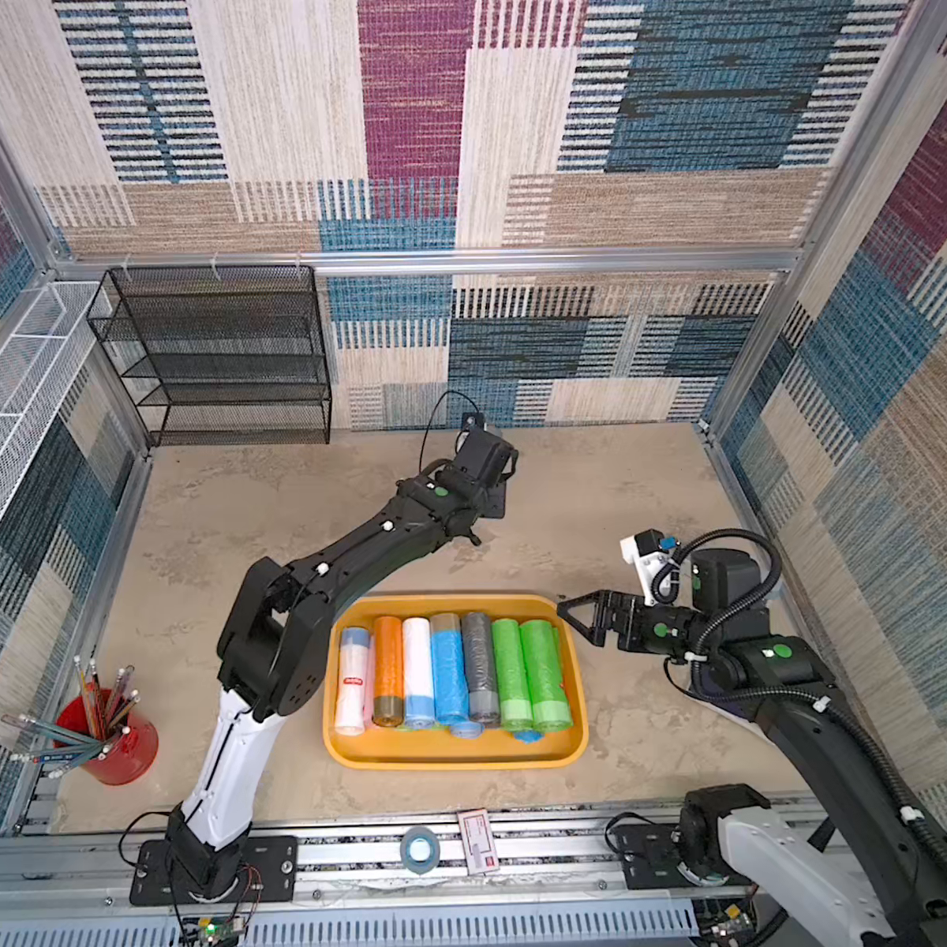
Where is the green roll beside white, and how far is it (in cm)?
(514, 698), 81.1 cm
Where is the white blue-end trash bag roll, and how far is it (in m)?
(417, 642), 0.861 m
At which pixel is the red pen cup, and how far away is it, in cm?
(98, 728), 79.0 cm
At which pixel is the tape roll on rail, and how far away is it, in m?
(420, 866), 0.745 m
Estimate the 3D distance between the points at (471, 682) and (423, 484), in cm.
30.5
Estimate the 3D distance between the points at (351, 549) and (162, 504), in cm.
67.2
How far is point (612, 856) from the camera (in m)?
0.767
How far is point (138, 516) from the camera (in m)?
1.124
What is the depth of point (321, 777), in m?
0.824
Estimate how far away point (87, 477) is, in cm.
107.1
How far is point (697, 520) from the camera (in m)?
1.089
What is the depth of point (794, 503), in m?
1.034
